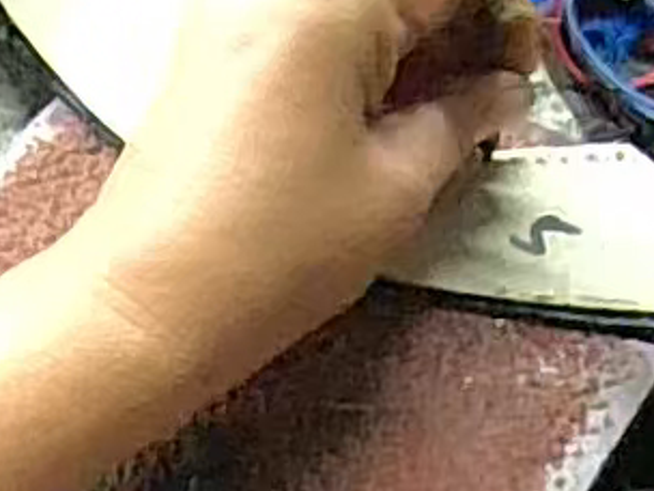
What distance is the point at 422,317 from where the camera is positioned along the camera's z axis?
30.5cm

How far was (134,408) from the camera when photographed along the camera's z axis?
23.5 centimetres

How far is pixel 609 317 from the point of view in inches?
11.91

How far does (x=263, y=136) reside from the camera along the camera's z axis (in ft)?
0.796

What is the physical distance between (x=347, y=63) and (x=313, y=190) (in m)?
0.027

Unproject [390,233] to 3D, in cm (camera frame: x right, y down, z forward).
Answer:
(1.3, -0.3, 26.0)

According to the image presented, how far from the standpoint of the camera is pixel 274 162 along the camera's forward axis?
9.57 inches

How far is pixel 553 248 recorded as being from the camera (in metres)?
0.312

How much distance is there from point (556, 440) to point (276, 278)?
0.084 meters

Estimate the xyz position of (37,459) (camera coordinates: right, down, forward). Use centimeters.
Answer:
(-5.3, 3.9, 22.5)

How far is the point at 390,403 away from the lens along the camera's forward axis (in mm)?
293

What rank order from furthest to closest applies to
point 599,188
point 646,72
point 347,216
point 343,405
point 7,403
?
1. point 646,72
2. point 599,188
3. point 343,405
4. point 347,216
5. point 7,403

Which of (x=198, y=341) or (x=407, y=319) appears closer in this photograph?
(x=198, y=341)

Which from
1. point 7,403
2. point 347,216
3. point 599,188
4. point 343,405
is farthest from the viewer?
point 599,188

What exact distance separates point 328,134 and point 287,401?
7.5cm

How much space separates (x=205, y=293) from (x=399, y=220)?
0.047 meters

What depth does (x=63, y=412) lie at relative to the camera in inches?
8.92

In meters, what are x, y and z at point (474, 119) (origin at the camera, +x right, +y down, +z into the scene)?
(0.035, -0.030, 0.291)

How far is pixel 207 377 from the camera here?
0.796 ft

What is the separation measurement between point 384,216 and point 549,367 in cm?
6.8

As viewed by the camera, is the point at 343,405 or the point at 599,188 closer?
the point at 343,405

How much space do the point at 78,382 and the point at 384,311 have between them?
0.099 metres

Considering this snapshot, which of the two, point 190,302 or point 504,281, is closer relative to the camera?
point 190,302
